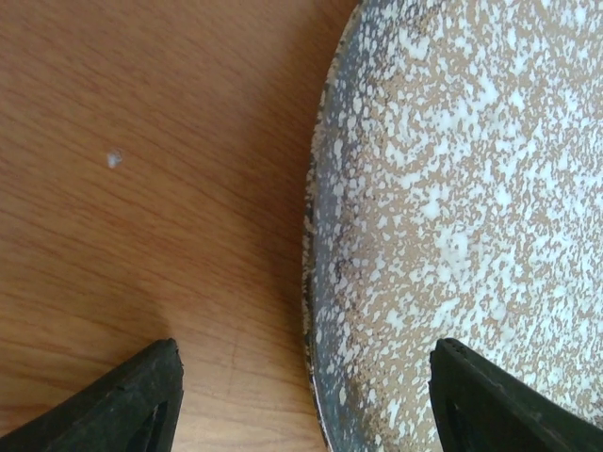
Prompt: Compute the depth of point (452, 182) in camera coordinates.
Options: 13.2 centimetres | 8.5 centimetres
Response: 13.2 centimetres

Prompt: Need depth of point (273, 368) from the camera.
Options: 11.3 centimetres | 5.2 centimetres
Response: 11.3 centimetres

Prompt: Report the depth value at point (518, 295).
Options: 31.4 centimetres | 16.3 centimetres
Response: 16.3 centimetres

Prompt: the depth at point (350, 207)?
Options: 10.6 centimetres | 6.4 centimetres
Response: 10.6 centimetres

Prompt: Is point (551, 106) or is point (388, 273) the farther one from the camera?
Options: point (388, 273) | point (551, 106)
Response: point (551, 106)

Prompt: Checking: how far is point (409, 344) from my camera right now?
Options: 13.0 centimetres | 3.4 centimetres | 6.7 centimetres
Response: 13.0 centimetres

